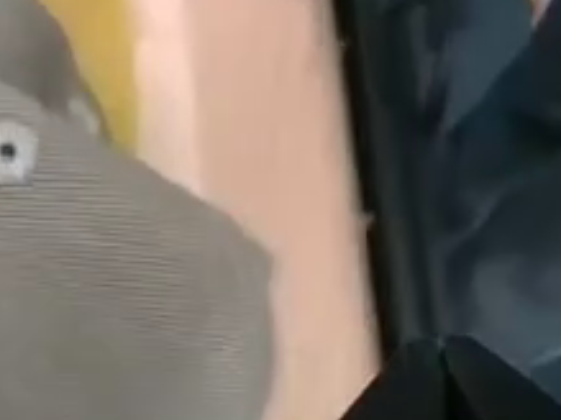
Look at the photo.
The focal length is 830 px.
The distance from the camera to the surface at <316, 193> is 26.5cm.
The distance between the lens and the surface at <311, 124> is 26.8cm.
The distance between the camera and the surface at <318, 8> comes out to 27.6cm.
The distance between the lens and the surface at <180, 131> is 24.8cm.
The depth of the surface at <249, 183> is 25.5cm.
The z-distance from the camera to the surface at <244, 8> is 26.3cm.
